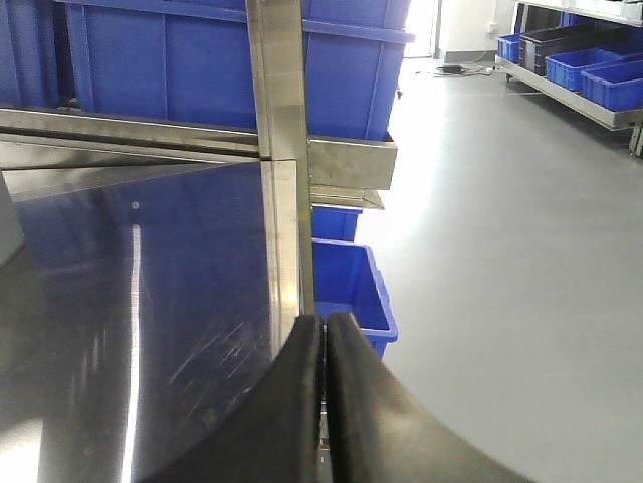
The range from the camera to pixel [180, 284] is 40.0 centimeters.
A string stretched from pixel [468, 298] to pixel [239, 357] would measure 146.2 centimeters.
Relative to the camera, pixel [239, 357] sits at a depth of 32.3 centimeters.
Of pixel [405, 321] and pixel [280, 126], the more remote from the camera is pixel [405, 321].
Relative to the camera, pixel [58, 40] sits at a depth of 70.8 centimeters.
